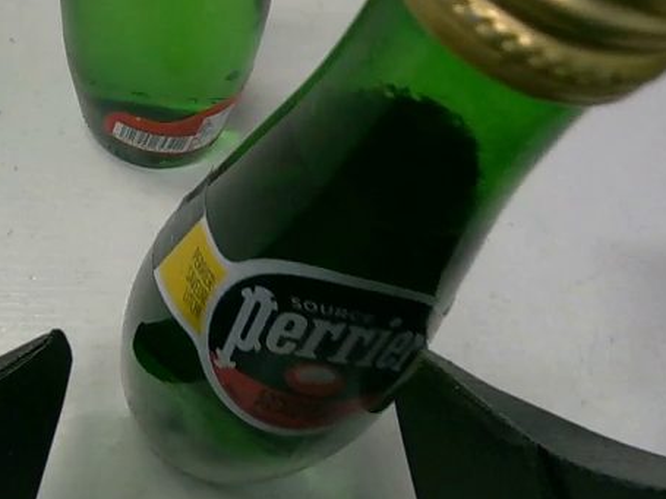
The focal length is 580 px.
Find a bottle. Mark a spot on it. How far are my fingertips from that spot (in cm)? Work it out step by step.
Where the fingertips would meet: pixel (228, 351), depth ≈ 14.9 cm
Bottle: pixel (163, 5), depth ≈ 16.1 cm
Ahead = object depth − fingertip depth = 16.1 − 14.9 = 1.2 cm
Right of the fingertips ≈ -1.9 cm
Down from the fingertips ≈ -9.7 cm
Straight-line distance = √(ahead² + right² + down²) = √(1.2² + (-1.9)² + (-9.7)²) = 10.0 cm
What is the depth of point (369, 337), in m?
0.09
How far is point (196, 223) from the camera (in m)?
0.10
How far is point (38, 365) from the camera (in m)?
0.13
